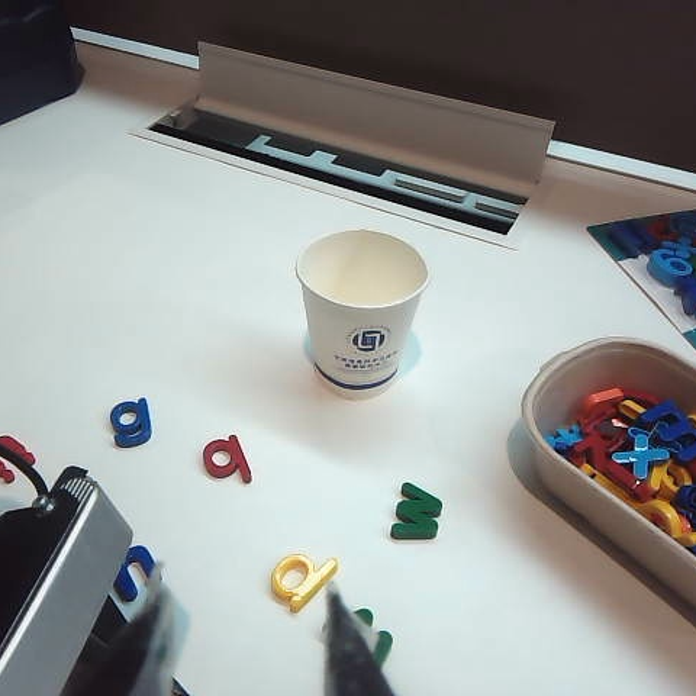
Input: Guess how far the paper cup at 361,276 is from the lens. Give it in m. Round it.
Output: 0.41 m
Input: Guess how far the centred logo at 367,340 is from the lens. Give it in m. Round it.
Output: 0.37 m
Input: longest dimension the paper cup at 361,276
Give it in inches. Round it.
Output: 4 in
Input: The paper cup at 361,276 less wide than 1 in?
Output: Nope
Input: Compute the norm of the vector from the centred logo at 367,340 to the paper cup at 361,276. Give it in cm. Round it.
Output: 6 cm
